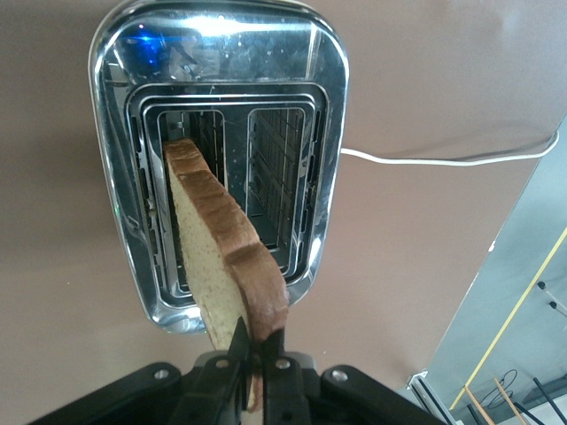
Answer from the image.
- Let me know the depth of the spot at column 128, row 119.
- The distance from the camera to the spot at column 128, row 119 comes out to 7.3 inches.
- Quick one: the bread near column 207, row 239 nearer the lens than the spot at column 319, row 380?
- No
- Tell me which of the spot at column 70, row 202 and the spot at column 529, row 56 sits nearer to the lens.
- The spot at column 70, row 202 and the spot at column 529, row 56 differ in depth, and the closer of them is the spot at column 70, row 202.
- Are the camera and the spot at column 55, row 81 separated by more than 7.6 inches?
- Yes
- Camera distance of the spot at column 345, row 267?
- The depth of the spot at column 345, row 267 is 23.6 inches.
